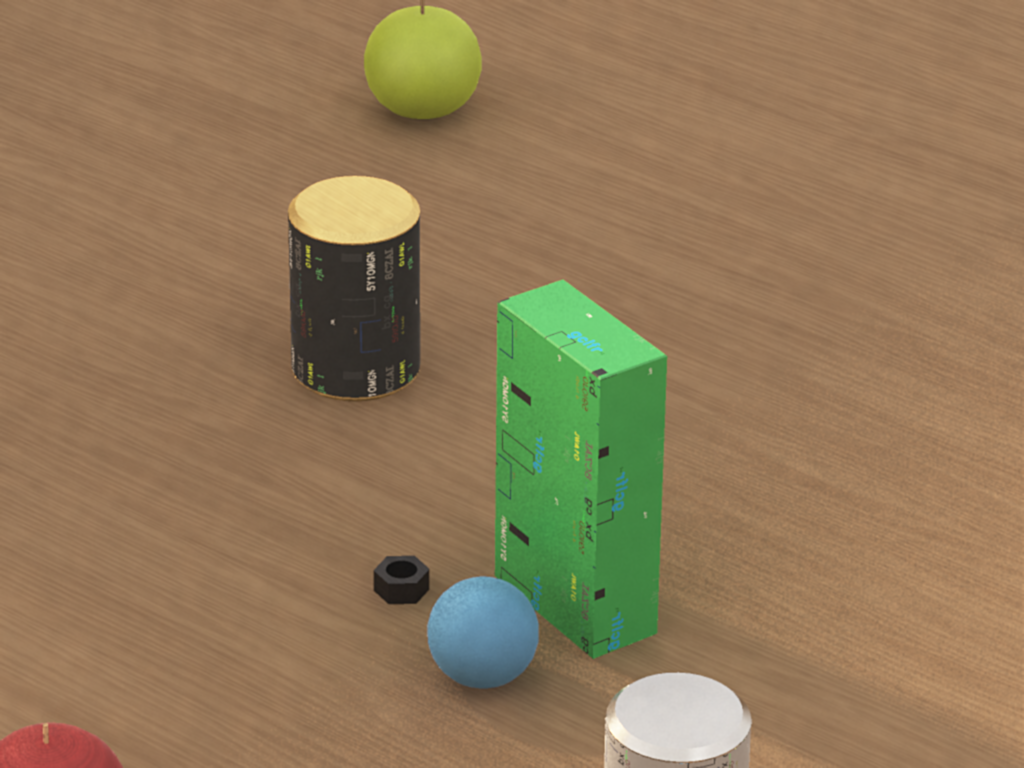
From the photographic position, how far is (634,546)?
1998 mm

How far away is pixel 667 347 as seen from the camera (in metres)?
2.284

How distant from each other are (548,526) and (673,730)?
10.63 inches

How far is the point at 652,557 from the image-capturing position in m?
2.009

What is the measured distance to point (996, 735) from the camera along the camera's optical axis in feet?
6.454

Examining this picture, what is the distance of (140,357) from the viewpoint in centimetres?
226.8

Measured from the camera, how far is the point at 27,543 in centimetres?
210.4

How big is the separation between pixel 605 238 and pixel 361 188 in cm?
22.8

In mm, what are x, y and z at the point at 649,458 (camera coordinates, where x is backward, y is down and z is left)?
(-1975, 38, -69)

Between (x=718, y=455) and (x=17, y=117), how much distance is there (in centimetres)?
58.6

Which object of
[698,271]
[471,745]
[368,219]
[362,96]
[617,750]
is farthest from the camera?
[362,96]

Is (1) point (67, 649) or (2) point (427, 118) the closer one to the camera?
(1) point (67, 649)

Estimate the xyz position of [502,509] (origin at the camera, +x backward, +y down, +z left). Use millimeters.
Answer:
(-2052, 66, 5)

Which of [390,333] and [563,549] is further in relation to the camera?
[390,333]

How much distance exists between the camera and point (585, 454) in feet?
6.439

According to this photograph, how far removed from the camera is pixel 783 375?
7.411 feet

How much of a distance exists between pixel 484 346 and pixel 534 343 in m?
0.311
